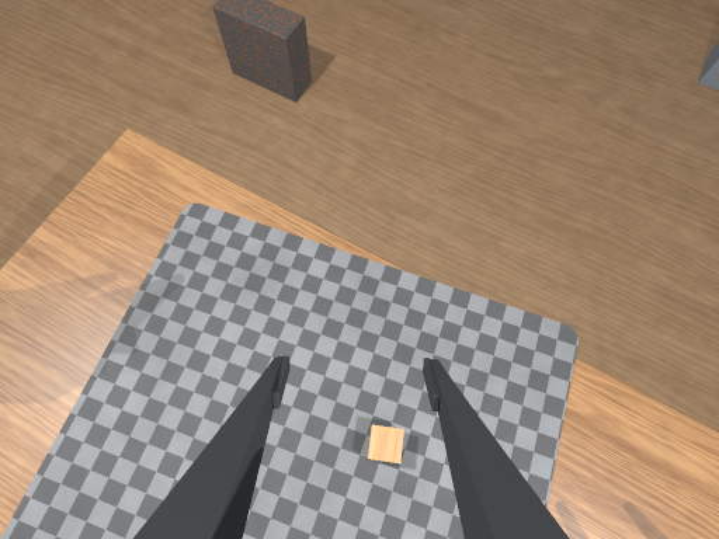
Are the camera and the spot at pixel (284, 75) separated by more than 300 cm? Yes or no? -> No
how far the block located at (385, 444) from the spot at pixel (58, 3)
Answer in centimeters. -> ~225 cm
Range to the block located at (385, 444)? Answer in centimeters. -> ~43 cm
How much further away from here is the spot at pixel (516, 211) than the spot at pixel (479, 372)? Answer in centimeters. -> ~112 cm
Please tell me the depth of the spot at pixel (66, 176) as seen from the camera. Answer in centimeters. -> ~164 cm
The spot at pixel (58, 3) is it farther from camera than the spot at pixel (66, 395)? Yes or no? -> Yes
